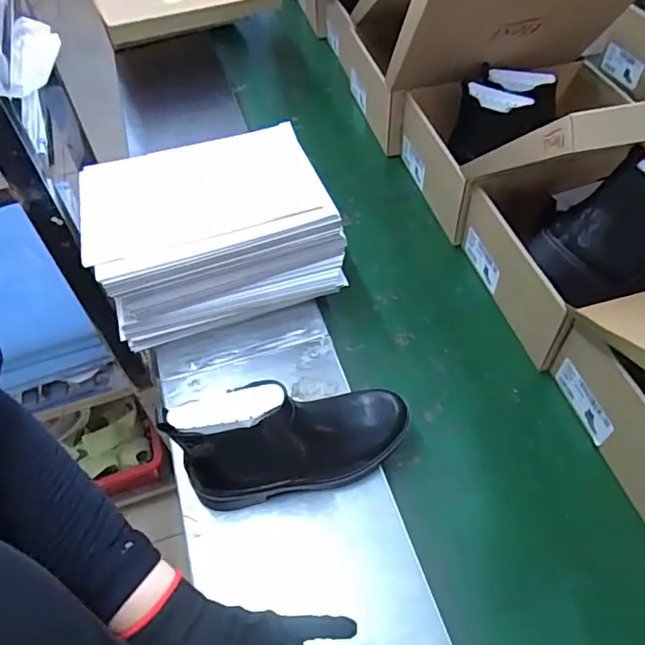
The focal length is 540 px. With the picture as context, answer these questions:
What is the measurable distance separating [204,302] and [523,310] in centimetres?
45.7

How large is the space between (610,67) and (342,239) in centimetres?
76.7

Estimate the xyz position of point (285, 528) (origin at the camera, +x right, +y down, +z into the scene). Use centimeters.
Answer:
(-4.1, 22.8, 59.3)

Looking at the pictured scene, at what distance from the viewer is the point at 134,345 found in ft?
2.367

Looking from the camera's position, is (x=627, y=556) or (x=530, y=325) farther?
(x=530, y=325)

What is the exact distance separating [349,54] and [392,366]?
0.868 m

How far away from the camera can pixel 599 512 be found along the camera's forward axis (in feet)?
2.139

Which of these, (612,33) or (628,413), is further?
(612,33)

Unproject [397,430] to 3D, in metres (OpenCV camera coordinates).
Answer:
(0.086, 0.123, 0.613)

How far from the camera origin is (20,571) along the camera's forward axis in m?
0.228

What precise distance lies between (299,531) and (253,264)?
325mm

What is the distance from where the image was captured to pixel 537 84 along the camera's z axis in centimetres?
87.8

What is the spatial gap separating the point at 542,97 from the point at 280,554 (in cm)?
77.7

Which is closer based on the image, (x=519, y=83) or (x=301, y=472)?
(x=301, y=472)

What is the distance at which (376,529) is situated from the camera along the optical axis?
0.578m

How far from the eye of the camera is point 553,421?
0.692 m

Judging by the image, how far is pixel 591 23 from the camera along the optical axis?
834 mm

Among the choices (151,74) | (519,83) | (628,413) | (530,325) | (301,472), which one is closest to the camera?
(301,472)

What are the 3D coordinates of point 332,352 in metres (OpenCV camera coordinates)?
(0.014, 0.041, 0.722)

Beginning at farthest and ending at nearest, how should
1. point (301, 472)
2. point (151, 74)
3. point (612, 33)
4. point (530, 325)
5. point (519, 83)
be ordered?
point (151, 74)
point (612, 33)
point (519, 83)
point (530, 325)
point (301, 472)

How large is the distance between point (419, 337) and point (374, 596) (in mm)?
343

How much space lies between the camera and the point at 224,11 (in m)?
1.057

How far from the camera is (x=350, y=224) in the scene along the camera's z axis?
89.2cm
